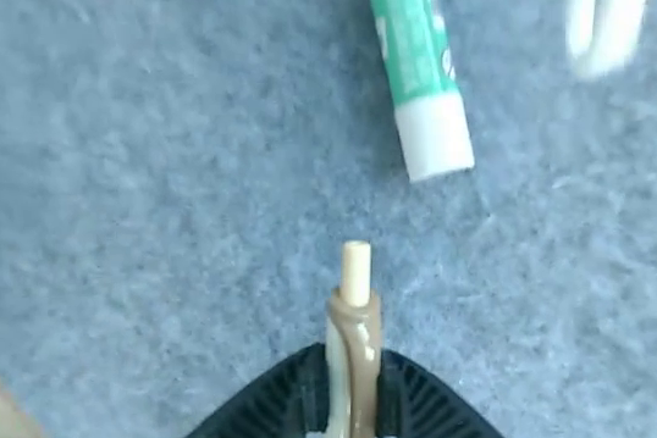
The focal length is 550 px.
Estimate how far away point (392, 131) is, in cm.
18.0
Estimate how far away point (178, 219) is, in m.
0.181
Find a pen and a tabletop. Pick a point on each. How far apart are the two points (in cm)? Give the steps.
Pen: pixel (352, 315), depth ≈ 11.5 cm
Tabletop: pixel (163, 187), depth ≈ 18.1 cm
Difference across the image ≈ 7.5 cm
Depth difference = 18.1 − 11.5 = 6.6 cm
Total distance = √(difference across the image² + depth difference²) = √(7.5² + 6.6²) = 10.0 cm
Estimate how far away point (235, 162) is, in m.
0.180
